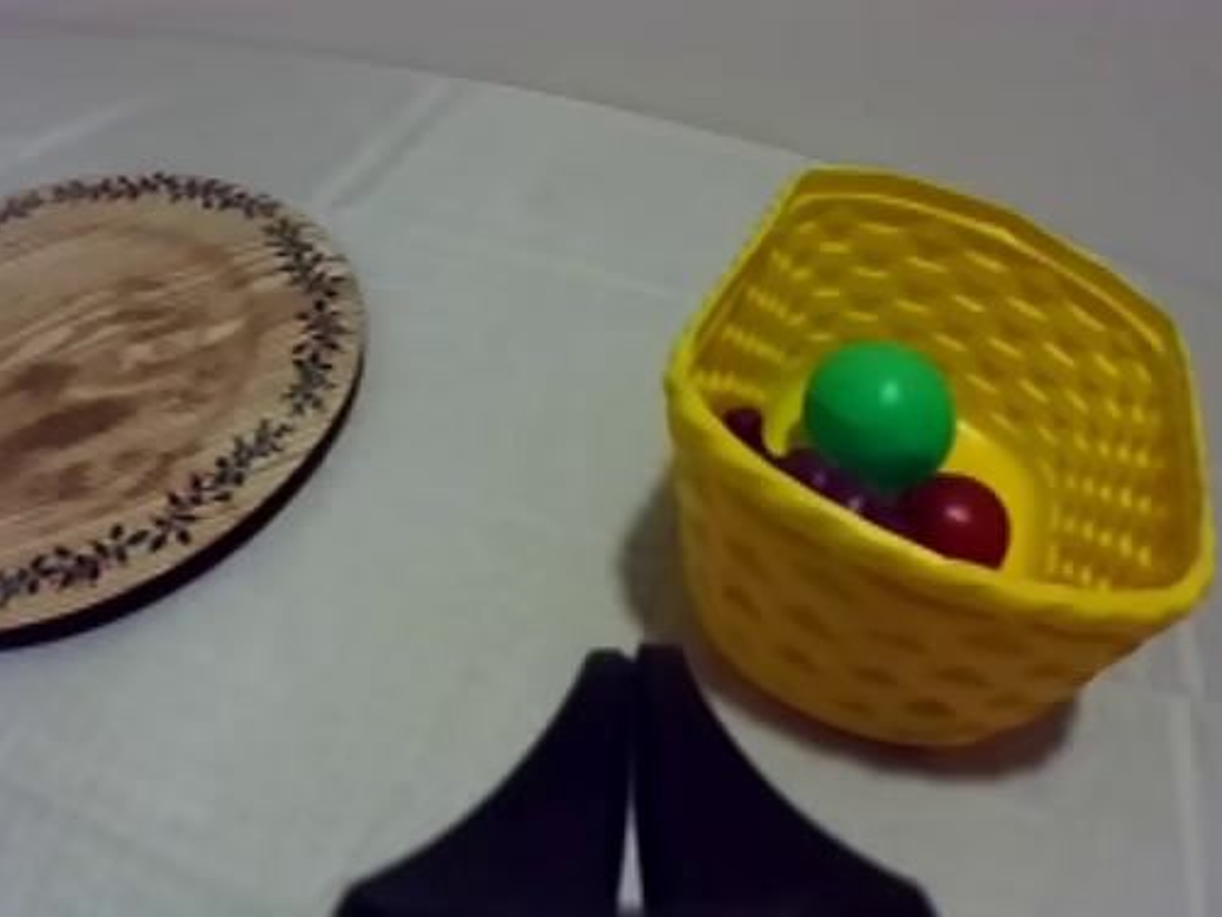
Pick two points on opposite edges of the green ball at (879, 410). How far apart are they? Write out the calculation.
Physical span ~ 6.2 cm
Opposite edges: (816, 373), (948, 451)
Apparent span = sqrt((948 - 816)**2 + (451 - 373)**2) = 153 px
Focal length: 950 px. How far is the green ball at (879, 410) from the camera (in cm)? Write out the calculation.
Distance = focal length * physical span / apparent span = 950 * 6.2 / 153 = 38.5 cm
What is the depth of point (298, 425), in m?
0.345
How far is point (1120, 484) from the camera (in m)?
0.349
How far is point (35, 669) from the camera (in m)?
0.259
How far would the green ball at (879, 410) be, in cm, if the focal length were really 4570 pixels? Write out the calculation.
Distance = focal length * physical span / apparent span = 4570 * 6.2 / 153 = 185.2 cm
